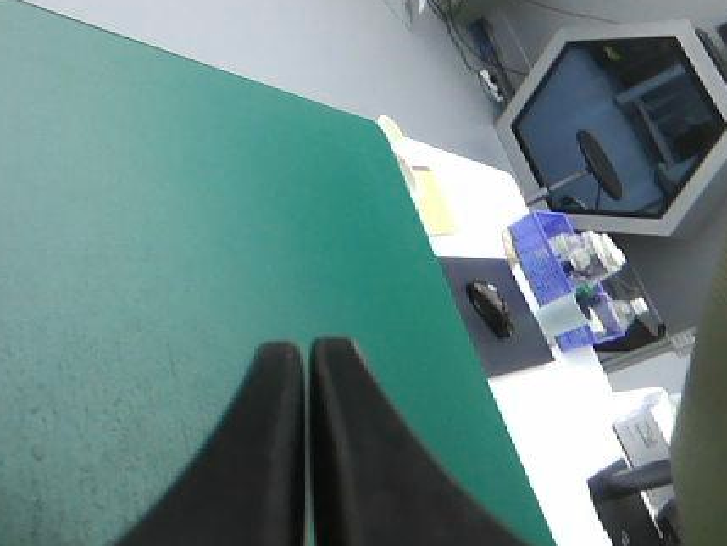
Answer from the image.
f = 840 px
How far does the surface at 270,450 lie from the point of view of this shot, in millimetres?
88mm or so.
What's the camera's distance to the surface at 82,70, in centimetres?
It's roughly 63.7cm from the lens.
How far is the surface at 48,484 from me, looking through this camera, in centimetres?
Its depth is about 47.6cm.
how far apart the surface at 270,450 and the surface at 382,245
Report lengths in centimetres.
That's roughly 84.6cm.
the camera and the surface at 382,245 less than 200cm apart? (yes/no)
yes
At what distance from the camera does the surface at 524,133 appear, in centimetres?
Roughly 358.5cm from the viewpoint.
